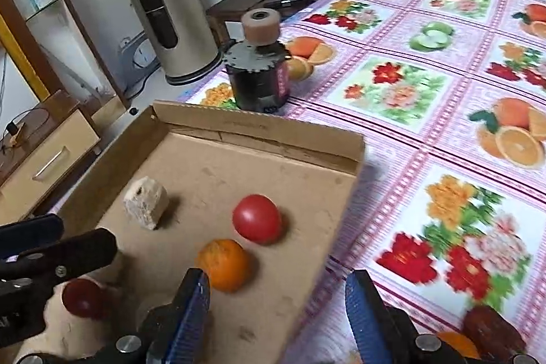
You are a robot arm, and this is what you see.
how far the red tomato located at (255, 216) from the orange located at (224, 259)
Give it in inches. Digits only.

1.3

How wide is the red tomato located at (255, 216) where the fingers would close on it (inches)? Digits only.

1.3

